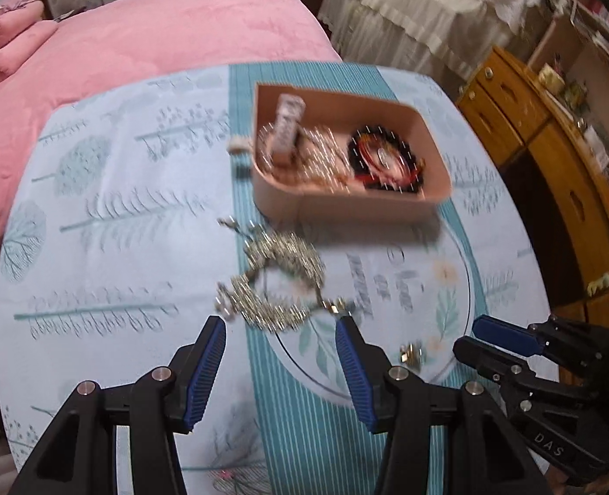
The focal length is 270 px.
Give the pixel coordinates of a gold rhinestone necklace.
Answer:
(276, 280)

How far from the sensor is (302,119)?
260 mm

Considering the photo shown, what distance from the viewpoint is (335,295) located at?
20.5 cm

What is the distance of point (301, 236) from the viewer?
21.9 cm

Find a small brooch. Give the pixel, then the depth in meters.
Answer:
(411,353), 0.195 meters

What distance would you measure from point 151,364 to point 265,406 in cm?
8.9

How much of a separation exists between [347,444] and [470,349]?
0.365ft

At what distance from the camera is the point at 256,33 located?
1.907 ft

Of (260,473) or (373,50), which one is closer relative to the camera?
(260,473)

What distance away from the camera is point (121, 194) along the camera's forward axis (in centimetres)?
20.7

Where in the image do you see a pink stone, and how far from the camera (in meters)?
(225, 473), 0.138 meters

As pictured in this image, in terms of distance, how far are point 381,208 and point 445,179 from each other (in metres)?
0.077

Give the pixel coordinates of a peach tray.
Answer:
(332,199)

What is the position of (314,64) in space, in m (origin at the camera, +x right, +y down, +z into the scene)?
(0.020, -0.266, 0.329)

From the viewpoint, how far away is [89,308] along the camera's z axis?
16.4 cm

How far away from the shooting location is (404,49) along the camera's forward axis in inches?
35.82

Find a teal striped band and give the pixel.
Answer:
(311, 446)

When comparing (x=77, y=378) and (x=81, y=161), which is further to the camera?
(x=81, y=161)

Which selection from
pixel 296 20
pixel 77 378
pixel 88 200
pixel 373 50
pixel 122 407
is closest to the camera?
pixel 122 407

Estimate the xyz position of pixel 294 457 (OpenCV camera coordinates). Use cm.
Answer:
(-0.4, 15.2, 15.1)

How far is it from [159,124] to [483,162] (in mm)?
427

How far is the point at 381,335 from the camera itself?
198 mm
